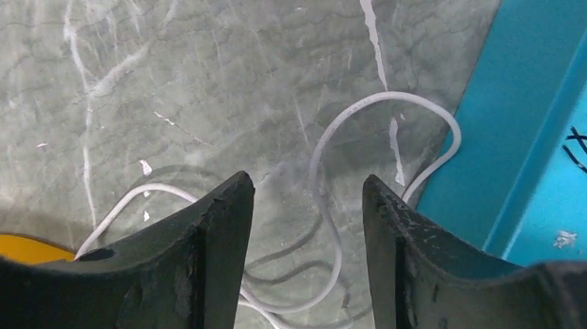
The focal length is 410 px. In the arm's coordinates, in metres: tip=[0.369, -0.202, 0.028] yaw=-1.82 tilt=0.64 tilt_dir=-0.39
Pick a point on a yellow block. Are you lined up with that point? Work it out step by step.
Yellow block: at (24, 249)
Going straight down, the gripper lands at: (304, 160)
Error right in the picture ≈ -0.110 m
Error up in the picture ≈ -0.032 m
Picture right, in the arm's axes = (cos(yaw), sin(yaw)) = (cos(-1.82), sin(-1.82)) = (-0.247, -0.969)
Picture up, in the arm's axes = (-sin(yaw), cos(yaw)) = (0.969, -0.247)
Move = error right × picture right + error up × picture up = -0.110 × (-0.247, -0.969) + (-0.032) × (0.969, -0.247) = (-0.004, 0.114) m
Target = tip + move = (0.369, -0.202) + (-0.004, 0.114) = (0.365, -0.088) m
Distance to move = √((-0.004)² + 0.114²) = 0.114 m
Lined up (within 0.02 m)? 0.114 ≥ 0.02, so no
